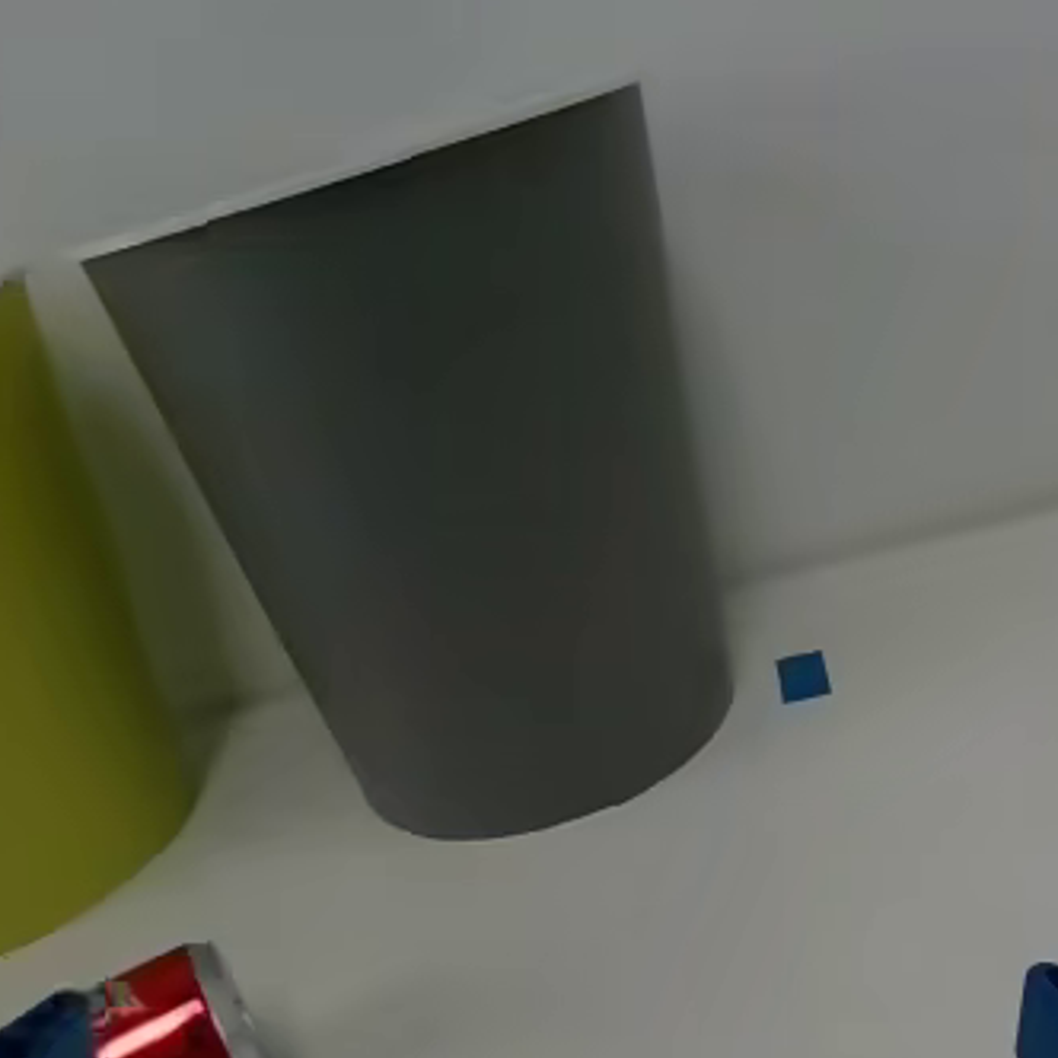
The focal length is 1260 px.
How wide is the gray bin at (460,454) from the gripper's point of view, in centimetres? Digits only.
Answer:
15.9
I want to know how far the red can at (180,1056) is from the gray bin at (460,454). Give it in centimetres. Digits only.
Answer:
18.7
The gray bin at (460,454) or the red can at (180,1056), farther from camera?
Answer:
gray bin
